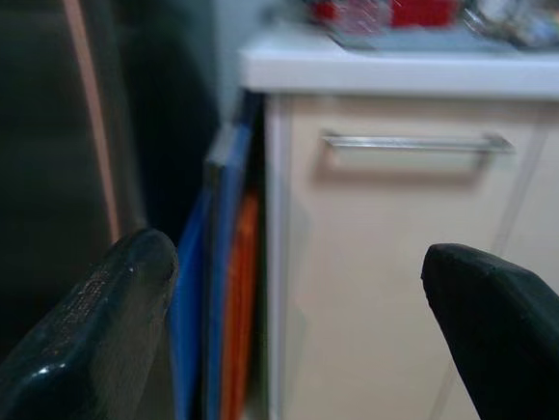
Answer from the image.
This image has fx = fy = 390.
1. Checking: how far is the surface at 429,84 from the surface at 203,322 in centimetres? Reply in plain English.
Roughly 36.6 cm.
2. please estimate depth for the surface at 280,158
(in centimetres) Reply in plain English.
Roughly 46.2 cm.
3. the depth at the surface at 203,322 in centimetres? Reply in plain English.
47.4 cm or so.
4. Along the viewing direction, how far away is the surface at 429,84 in centimetres? Reply in plain English.
It's 40.3 cm away.
